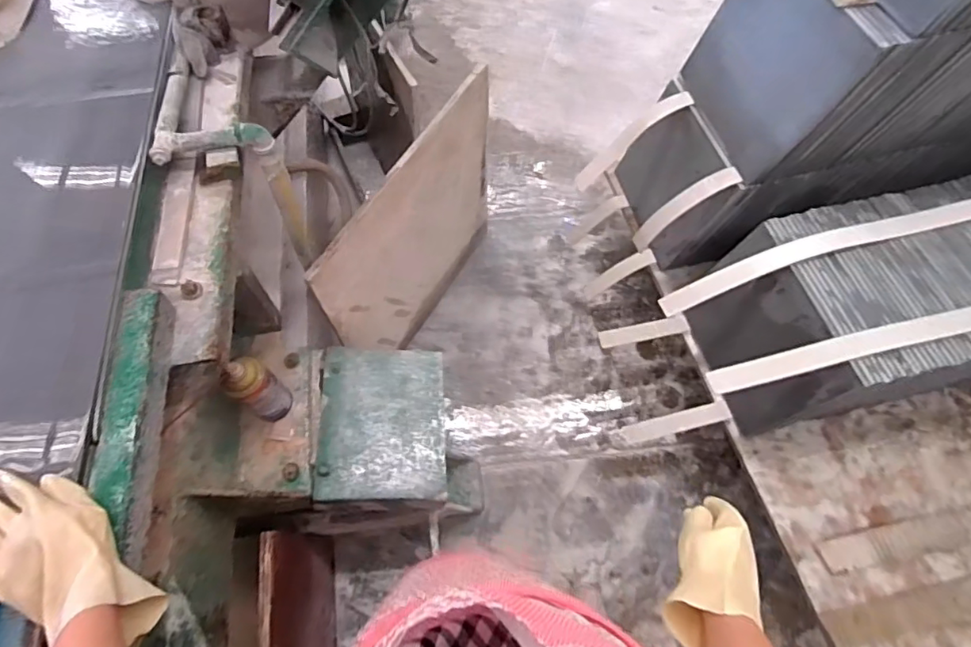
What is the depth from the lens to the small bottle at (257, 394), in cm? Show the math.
Opposite edges: (224, 364), (289, 411)
Physical size across the line of sight: about 13.0 cm
Apparent size = sqrt((289 - 224)^2 + (411 - 364)^2) = 80 px
Focal length: about 540 px
Distance = focal length * physical size / apparent size = 540 * 13.0 / 80 = 87.8 cm
